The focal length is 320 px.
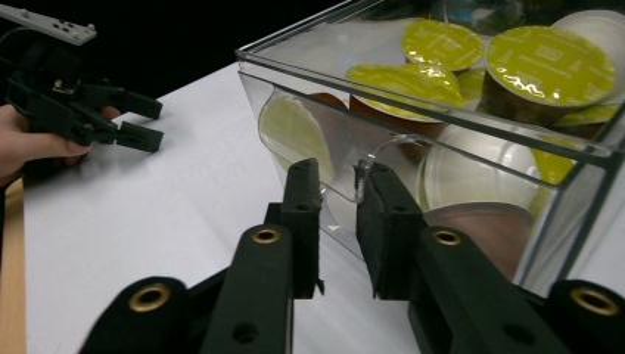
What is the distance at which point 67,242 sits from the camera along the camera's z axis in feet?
0.85

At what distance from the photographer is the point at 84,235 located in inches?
10.31

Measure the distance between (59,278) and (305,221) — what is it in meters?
0.24

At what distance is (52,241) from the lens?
264 millimetres

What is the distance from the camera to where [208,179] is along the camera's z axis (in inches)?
11.10

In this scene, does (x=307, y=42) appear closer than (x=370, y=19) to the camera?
Yes

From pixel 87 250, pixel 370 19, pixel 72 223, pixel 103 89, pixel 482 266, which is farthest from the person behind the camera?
pixel 103 89

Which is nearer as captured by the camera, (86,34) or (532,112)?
(532,112)

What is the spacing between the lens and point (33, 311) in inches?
8.35

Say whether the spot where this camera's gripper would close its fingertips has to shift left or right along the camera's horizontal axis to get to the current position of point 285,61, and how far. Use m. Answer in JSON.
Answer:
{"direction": "left", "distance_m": 0.023}

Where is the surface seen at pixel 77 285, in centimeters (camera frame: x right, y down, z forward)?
(-16.3, 7.6, 22.1)

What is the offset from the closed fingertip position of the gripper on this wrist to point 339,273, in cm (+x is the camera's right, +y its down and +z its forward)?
(0.7, 4.9, 7.1)

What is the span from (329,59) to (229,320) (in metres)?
0.17

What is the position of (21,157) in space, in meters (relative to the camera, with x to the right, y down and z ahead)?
(-0.266, -0.018, 0.291)

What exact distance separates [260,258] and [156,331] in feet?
0.07

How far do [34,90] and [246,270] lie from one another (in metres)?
0.33

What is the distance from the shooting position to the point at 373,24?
8.08 inches

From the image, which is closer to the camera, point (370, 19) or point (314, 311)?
point (314, 311)

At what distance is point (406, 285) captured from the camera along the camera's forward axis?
0.08 m

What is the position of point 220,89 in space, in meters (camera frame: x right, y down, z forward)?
(-0.126, -0.120, 0.440)

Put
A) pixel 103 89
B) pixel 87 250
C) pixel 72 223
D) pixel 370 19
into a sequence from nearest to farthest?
pixel 370 19 → pixel 87 250 → pixel 72 223 → pixel 103 89

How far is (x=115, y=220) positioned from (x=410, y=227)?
0.884ft

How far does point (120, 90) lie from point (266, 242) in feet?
1.28

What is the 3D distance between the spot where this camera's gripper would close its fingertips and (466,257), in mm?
53

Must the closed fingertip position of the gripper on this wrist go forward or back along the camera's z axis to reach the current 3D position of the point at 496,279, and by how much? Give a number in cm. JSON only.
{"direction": "back", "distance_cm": 5.3}

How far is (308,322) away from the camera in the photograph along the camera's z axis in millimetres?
166

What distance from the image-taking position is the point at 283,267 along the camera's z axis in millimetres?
63
